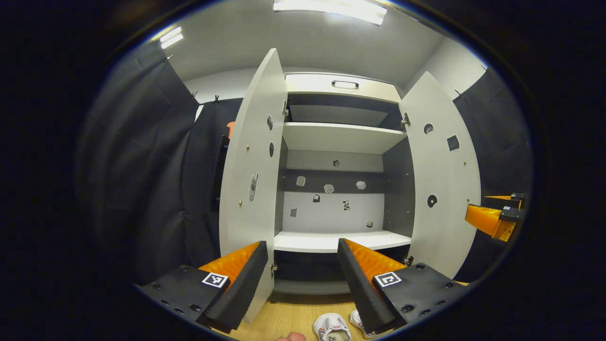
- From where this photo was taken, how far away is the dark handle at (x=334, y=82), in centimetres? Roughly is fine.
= 55
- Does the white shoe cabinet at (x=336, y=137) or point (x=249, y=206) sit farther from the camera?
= white shoe cabinet at (x=336, y=137)
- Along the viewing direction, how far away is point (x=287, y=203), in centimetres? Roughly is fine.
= 69
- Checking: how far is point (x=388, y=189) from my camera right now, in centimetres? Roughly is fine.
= 64
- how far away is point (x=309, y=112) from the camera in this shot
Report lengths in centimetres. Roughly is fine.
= 71
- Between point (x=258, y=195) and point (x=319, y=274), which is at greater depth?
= point (x=319, y=274)
